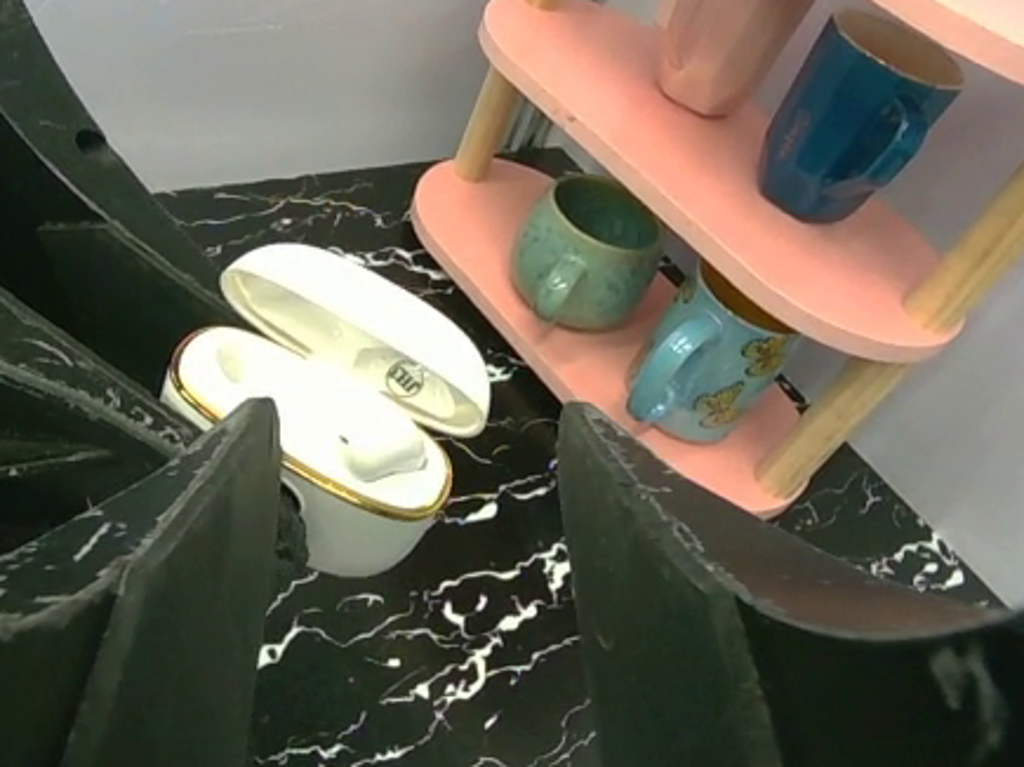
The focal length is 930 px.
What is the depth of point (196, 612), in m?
0.099
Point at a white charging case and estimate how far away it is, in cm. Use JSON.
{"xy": [354, 361], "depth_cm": 16.3}
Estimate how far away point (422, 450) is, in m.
0.158
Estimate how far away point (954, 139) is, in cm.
62.6
